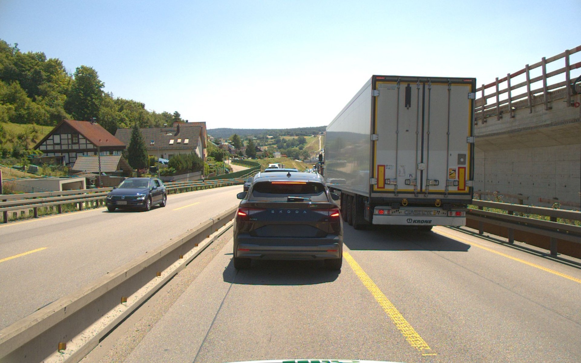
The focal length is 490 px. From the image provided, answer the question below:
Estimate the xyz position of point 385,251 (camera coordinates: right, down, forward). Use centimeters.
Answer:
(191, 148, 1036)

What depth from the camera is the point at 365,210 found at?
562 inches

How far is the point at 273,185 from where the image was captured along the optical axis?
7.43 meters

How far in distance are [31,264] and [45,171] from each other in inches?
2380

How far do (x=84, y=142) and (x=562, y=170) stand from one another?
7117 centimetres

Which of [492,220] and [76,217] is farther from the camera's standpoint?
[76,217]

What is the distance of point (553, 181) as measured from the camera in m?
18.8

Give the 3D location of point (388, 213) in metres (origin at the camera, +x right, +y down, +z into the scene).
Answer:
(2.27, 0.81, 11.86)

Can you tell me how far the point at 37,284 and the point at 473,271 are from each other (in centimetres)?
689

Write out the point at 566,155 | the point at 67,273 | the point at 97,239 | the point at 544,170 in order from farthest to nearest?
the point at 544,170 > the point at 566,155 > the point at 97,239 > the point at 67,273

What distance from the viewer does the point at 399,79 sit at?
11709mm

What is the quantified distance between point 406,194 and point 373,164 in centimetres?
105

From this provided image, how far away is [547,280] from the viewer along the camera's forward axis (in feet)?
24.7

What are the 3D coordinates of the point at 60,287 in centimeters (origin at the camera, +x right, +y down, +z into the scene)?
(-332, 147, 693)

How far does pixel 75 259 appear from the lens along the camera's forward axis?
361 inches

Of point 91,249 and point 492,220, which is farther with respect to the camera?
point 492,220

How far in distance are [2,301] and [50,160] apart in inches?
2732

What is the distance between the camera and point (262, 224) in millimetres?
7260

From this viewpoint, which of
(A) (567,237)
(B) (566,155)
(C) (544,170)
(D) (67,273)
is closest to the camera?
(D) (67,273)

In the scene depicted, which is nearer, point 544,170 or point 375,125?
point 375,125

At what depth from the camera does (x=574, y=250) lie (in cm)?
1121

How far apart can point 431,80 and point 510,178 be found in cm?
1292

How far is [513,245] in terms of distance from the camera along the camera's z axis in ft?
38.6
